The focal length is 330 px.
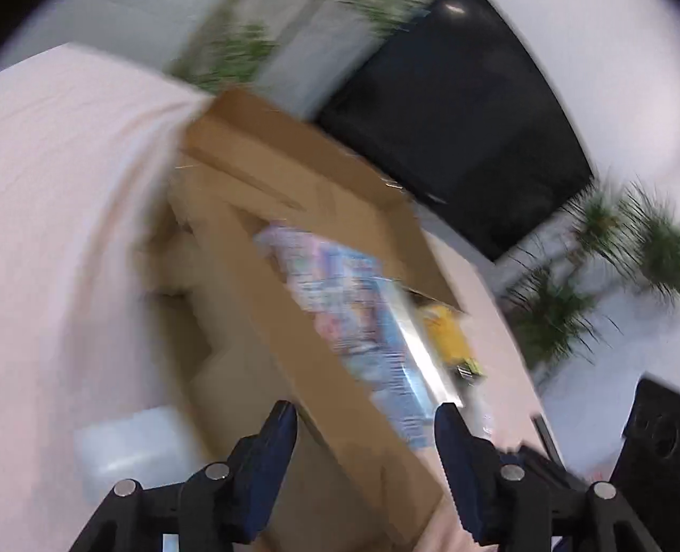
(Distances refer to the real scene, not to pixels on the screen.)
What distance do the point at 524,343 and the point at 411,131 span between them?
1033 millimetres

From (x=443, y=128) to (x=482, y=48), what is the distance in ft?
1.015

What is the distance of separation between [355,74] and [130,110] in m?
0.649

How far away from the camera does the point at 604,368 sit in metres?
1.273

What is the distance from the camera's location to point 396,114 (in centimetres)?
90.7

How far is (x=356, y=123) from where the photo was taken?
921 millimetres

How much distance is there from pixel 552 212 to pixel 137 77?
1.491 meters

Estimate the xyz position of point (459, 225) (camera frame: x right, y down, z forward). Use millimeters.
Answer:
(462, -206, 1219)

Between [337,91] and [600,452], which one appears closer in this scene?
[337,91]

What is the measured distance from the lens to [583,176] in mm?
1060

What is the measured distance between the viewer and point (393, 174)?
1.065 m

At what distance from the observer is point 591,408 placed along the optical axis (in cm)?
127.2

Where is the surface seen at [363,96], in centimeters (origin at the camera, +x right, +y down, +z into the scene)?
(5.9, -53.2, 86.0)

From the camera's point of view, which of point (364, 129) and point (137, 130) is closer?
point (137, 130)

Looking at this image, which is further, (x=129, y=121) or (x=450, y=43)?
(x=450, y=43)

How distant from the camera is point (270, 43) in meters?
0.869

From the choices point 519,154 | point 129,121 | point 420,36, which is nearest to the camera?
point 129,121

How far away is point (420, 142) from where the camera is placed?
0.976m

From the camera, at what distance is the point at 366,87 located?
0.841 metres

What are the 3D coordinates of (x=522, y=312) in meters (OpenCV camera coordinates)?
(0.855, 0.156, 1.367)

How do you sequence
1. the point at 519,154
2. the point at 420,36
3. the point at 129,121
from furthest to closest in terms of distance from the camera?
the point at 519,154, the point at 420,36, the point at 129,121

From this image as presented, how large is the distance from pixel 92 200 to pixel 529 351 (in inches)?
62.02

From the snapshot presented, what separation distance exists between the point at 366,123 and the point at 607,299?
1469mm
